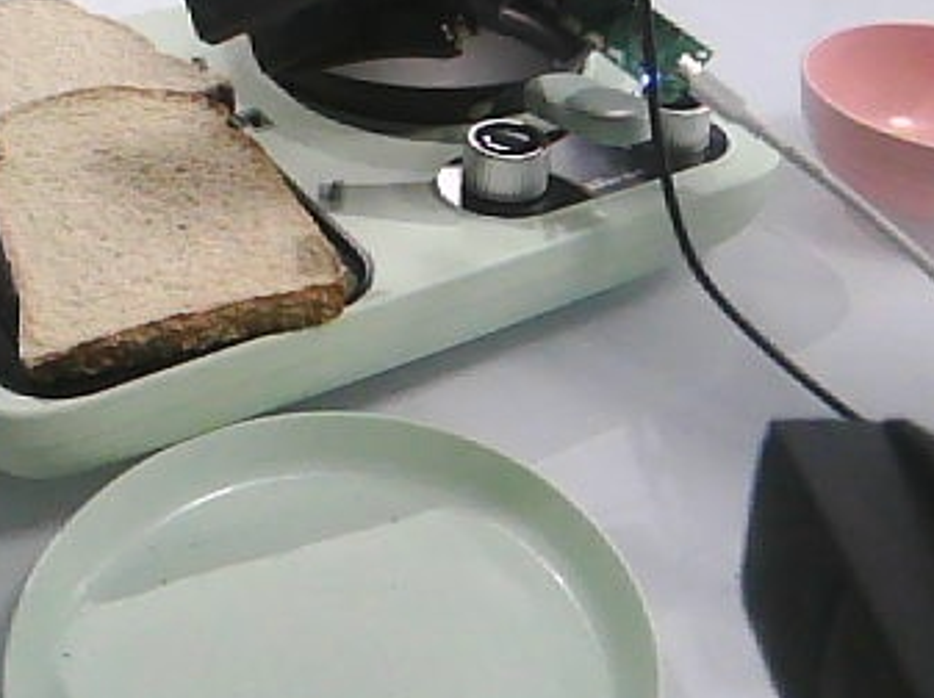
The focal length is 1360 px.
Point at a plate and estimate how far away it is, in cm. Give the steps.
Location: (331, 657)
Edges: (6, 656), (655, 656)
Size in pixels = 655 − 6 = 649 px
Actual size ≈ 18.1 cm
Distance from the camera = focal length × actual size ÷ size in pixels = 1360 × 18.1 ÷ 649 = 37.9 cm
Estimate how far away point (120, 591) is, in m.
0.415
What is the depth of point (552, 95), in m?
0.517
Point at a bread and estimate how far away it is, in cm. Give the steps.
Location: (159, 242)
Edges: (6, 252), (290, 188)
Size in pixels = √((290 − 6)² + (252 − 188)²) = 291 px
Actual size ≈ 10.1 cm
Distance from the camera = focal length × actual size ÷ size in pixels = 1360 × 10.1 ÷ 291 = 47.2 cm
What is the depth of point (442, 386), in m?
0.511
